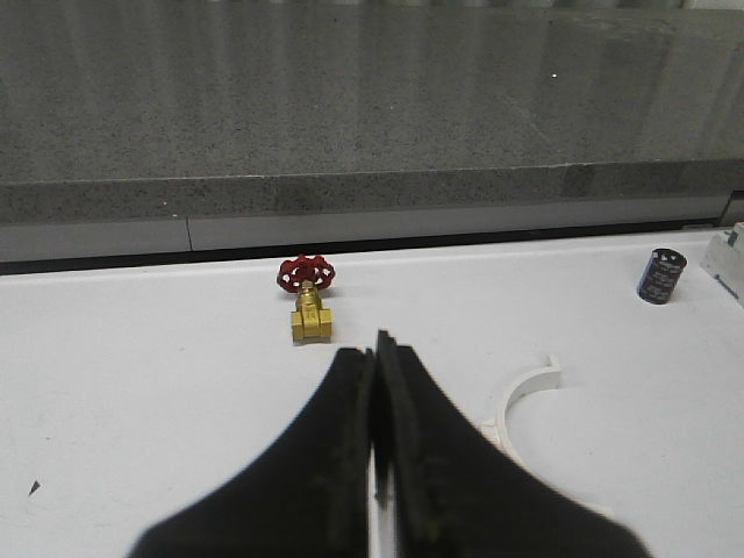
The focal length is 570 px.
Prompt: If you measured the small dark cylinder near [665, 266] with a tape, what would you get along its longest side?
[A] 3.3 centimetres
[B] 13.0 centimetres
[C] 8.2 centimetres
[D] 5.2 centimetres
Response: D

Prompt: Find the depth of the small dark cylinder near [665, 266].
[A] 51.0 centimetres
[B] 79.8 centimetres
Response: A

